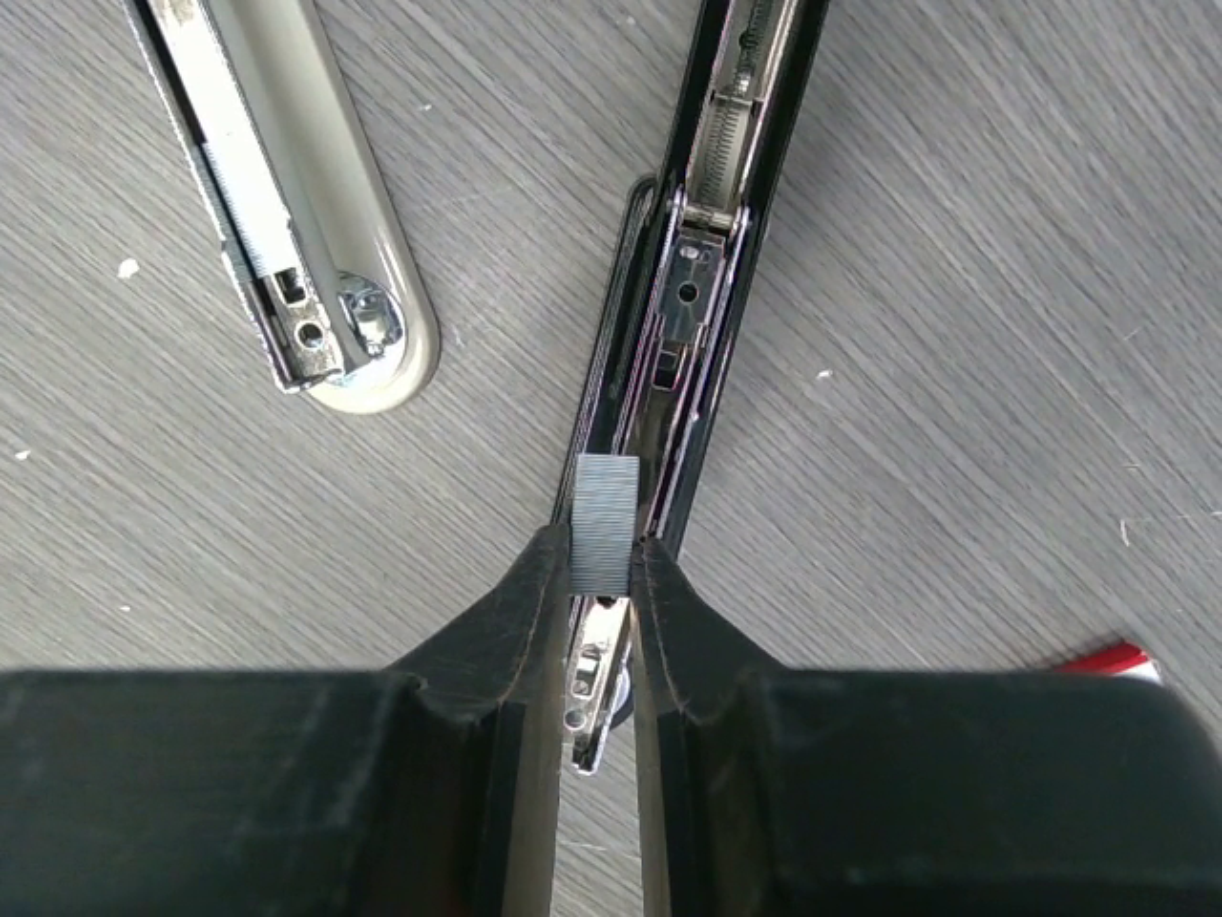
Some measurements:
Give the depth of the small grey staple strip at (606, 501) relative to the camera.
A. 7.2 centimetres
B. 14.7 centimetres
B
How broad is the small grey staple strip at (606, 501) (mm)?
12 millimetres
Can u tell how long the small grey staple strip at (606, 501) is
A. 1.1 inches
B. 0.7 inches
A
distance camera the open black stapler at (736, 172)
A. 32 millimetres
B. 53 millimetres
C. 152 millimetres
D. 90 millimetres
C
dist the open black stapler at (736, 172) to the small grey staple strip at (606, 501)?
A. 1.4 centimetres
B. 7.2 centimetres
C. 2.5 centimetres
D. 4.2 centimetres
B
